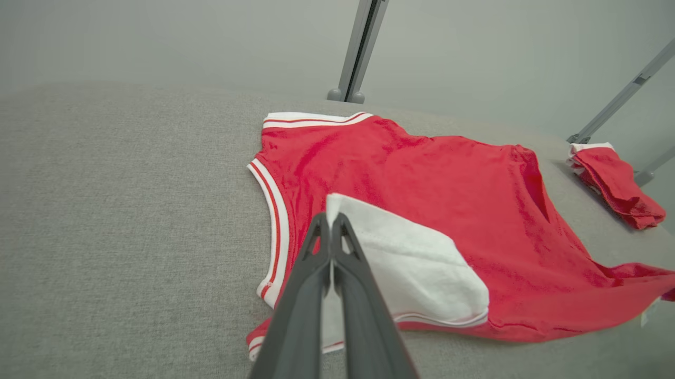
In this picture, how far from the camera is the spot at pixel (x=127, y=152)? Reply in plain English. -> The distance from the camera to the spot at pixel (x=127, y=152) is 26 cm.
In this picture, how far from the camera is the spot at pixel (x=608, y=136)? Reply in plain English. -> The distance from the camera to the spot at pixel (x=608, y=136) is 105 cm.
In this picture, how far from the camera is the spot at pixel (x=253, y=20)? Reply in plain English. -> The distance from the camera to the spot at pixel (x=253, y=20) is 59 cm.
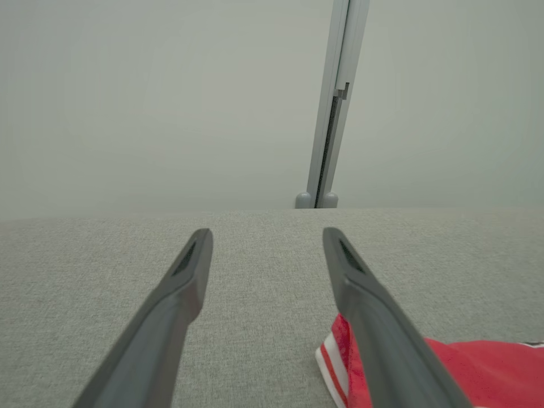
In this picture, how far from the camera is the spot at pixel (x=49, y=207)? Reply in plain English. -> The distance from the camera to the spot at pixel (x=49, y=207) is 66 cm.
In this picture, how far from the camera is the spot at pixel (x=118, y=253)? Reply in plain English. -> The distance from the camera to the spot at pixel (x=118, y=253) is 28 cm.
In this picture, how far from the camera is the spot at pixel (x=96, y=356)? Reply in plain English. -> The distance from the camera to the spot at pixel (x=96, y=356) is 18 cm.
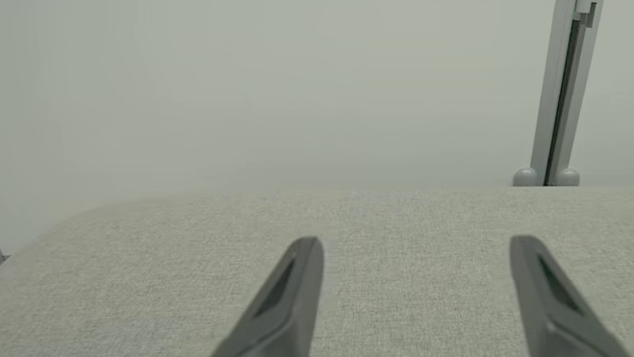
In this picture, how far from the camera is the spot at pixel (x=239, y=289)? Reply in plain English. -> The distance from the camera to the spot at pixel (x=239, y=289) is 33 cm.
In this picture, how far from the camera is the spot at pixel (x=164, y=119)? Reply in plain English. -> The distance from the camera to the spot at pixel (x=164, y=119) is 83 cm.
In this picture, how far from the camera is the spot at pixel (x=356, y=295)? Reply in plain English. -> The distance from the camera to the spot at pixel (x=356, y=295) is 31 cm.
